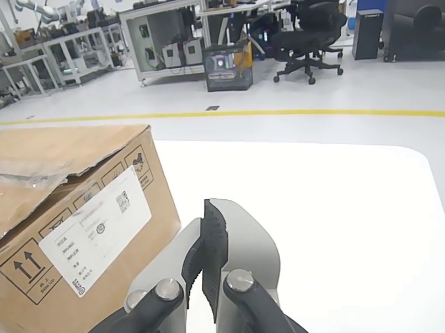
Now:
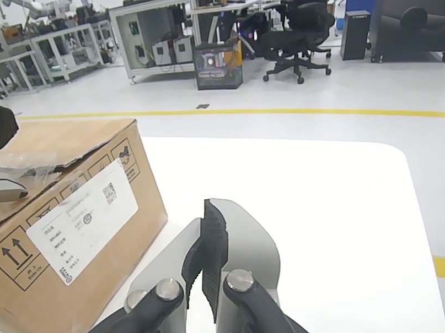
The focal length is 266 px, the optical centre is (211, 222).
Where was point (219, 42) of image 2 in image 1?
[229, 43]
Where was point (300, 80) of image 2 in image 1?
[311, 81]
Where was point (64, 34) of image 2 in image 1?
[75, 38]
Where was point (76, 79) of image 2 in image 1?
[87, 82]
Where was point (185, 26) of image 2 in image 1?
[195, 28]
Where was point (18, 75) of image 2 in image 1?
[30, 79]
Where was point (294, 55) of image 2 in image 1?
[305, 56]
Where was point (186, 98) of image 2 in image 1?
[196, 100]
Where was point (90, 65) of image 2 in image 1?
[101, 68]
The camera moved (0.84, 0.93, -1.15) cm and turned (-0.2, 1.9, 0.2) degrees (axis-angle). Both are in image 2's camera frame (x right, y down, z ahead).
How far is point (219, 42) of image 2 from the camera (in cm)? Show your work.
In image 1: (229, 43)
Lens distortion: too large to triangulate
Depth ≈ 267.3 cm
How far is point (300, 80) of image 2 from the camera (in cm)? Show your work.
In image 1: (311, 81)
Lens distortion: too large to triangulate
Depth ≈ 254.9 cm
